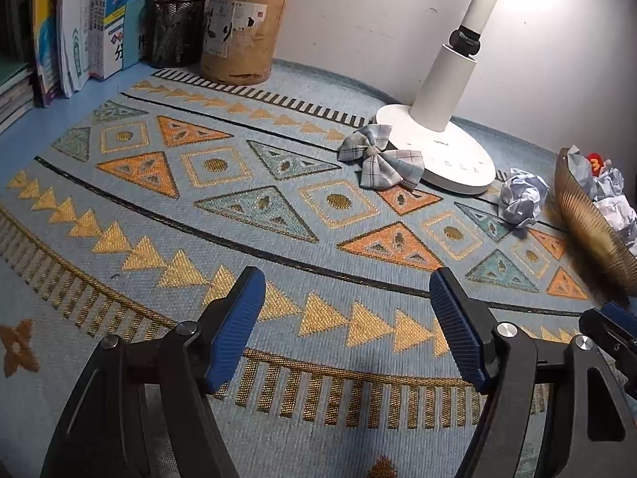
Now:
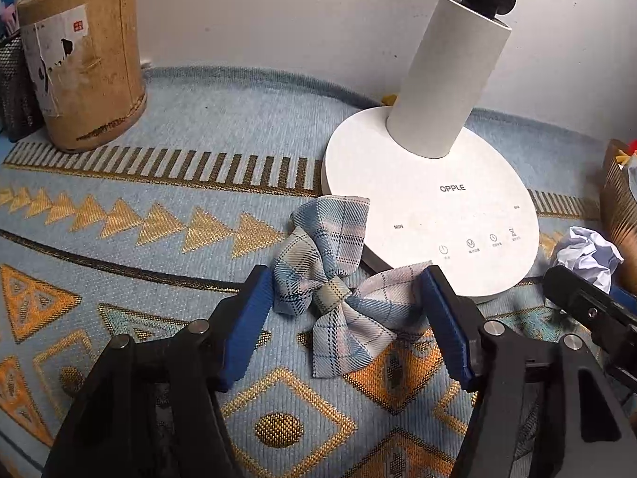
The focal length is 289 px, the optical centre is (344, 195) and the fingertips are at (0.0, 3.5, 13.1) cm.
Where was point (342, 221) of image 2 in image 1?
[378, 133]
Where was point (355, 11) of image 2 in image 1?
[399, 50]
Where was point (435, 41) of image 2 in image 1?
[436, 68]
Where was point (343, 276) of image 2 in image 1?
[378, 147]
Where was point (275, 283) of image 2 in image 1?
[346, 145]
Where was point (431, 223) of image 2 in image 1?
[427, 150]
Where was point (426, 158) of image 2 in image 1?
[429, 129]
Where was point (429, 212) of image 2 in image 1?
[427, 150]
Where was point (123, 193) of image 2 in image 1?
[262, 106]
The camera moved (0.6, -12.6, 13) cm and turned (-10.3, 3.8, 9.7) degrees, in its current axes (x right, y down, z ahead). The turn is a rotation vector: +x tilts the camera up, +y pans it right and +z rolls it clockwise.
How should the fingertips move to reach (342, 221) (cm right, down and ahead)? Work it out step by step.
Match in image 1: (378, 133)
Lens distortion: small
Without the rotation = (378, 133) rotated by (10.3, -3.8, -9.7) degrees = (344, 73)
Parallax in y = 73 − 221 = -148 px
Pixels from centre = 73 − 195 = -122 px
Depth = (focal length × move down − pixels from centre × move ahead) ÷ parallax = (289 × (-12.6) − (-122) × 13) ÷ (-148) = (-3641.4 − (-1586)) ÷ (-148) = -2055.4 ÷ (-148) = 13.9 cm
Right of the camera = (x − centre x) × depth ÷ focal length = (342 − 344) × 13.9 ÷ 289 = -0.1 cm
Down from the camera = (y − centre y) × depth ÷ focal length = (221 − 195) × 13.9 ÷ 289 = 1.3 cm
From the fingertips = (right, down, depth) − fingertips = (-0.1, 1.3, 13.9) − (0.0, 3.5, 13.1) = (-0.1, -2.2, 0.8) cm
Between the fingers? no
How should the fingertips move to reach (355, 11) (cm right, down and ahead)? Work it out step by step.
Match in image 1: (399, 50)
Lens distortion: too large to triangulate
Estimated depth ≈ 18.4 cm
Right of the camera ≈ 0.8 cm
Down from the camera ≈ -13.7 cm
From the fingertips = (right, down, depth) − fingertips = (0.8, -13.7, 18.4) − (0.0, 3.5, 13.1) = (0.8, -17.2, 5.3) cm
Between the fingers? no
